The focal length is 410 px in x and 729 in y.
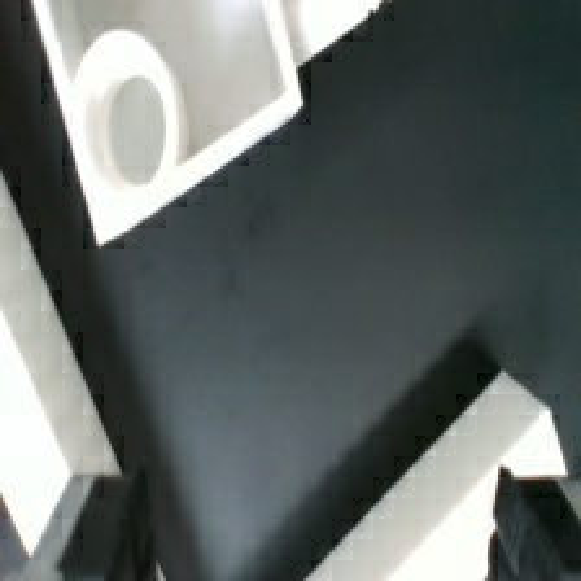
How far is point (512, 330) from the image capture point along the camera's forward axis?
7.15 inches

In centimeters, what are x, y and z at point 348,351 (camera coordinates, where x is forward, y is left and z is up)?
(17.5, -2.3, -1.6)

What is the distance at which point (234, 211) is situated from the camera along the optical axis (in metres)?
0.164

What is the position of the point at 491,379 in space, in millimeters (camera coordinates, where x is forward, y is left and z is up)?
(183, -88, -24)

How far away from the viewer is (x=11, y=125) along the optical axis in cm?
15.3

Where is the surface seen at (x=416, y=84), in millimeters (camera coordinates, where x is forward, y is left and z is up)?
(167, -50, 46)

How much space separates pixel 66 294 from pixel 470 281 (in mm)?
166

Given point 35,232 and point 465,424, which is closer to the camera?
point 35,232

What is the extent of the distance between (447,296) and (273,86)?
89mm

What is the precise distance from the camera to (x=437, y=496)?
16.6cm

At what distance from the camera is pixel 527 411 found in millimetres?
162

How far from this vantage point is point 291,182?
166mm

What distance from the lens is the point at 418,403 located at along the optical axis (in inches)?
7.11

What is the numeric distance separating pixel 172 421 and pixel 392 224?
0.103m

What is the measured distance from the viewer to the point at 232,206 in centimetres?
16.4

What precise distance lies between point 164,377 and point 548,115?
172 mm

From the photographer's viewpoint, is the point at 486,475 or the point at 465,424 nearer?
the point at 486,475

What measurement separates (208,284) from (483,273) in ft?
0.385

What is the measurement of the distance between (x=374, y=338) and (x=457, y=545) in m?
0.055

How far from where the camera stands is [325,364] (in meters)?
0.174
